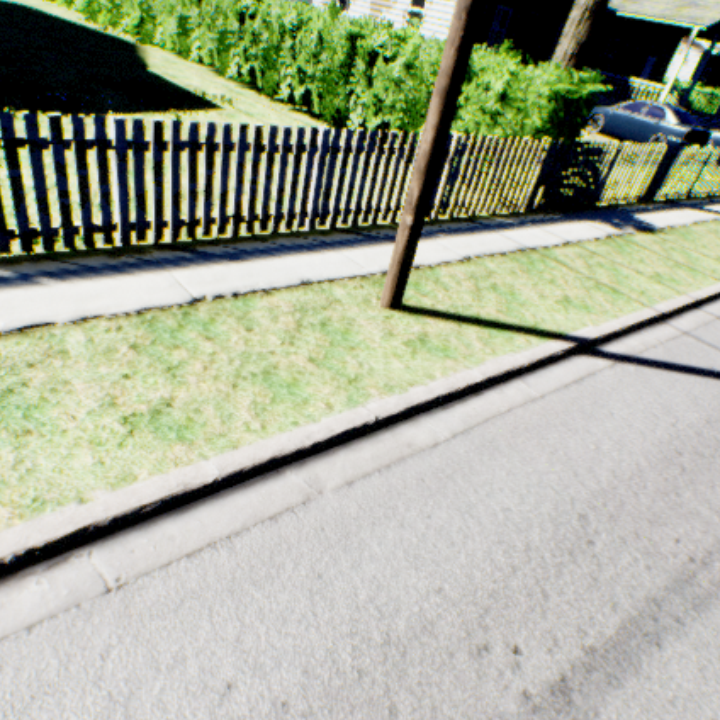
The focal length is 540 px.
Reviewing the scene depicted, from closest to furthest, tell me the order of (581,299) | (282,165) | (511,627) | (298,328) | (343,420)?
(511,627), (343,420), (298,328), (282,165), (581,299)

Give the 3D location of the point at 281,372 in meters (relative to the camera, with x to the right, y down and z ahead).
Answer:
(-0.65, 0.12, 4.39)

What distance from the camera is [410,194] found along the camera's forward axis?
5241mm

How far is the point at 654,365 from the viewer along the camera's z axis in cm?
625

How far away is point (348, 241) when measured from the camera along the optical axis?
7.29 m

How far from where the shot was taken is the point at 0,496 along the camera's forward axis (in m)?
2.81

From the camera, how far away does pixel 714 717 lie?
2.72 metres

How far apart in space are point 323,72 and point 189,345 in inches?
448

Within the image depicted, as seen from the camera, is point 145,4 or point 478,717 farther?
point 145,4

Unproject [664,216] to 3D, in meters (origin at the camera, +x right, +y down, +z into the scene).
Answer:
(6.69, -3.08, 12.69)

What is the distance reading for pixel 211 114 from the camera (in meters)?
12.7

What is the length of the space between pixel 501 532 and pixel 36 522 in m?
2.79

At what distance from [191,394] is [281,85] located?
1324cm

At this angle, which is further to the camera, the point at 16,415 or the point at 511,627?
the point at 16,415

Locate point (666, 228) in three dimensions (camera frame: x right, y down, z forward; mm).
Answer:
(6222, -2611, 11712)

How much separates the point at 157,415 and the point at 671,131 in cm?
2399

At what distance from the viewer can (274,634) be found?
8.52 ft

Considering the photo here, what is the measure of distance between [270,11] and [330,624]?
52.0 feet

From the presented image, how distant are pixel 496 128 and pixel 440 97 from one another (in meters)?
6.50

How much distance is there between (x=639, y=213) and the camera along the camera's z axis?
490 inches

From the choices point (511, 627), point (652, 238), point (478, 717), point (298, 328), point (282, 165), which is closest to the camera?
point (478, 717)

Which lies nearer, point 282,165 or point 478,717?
point 478,717

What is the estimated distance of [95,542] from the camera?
2.83m
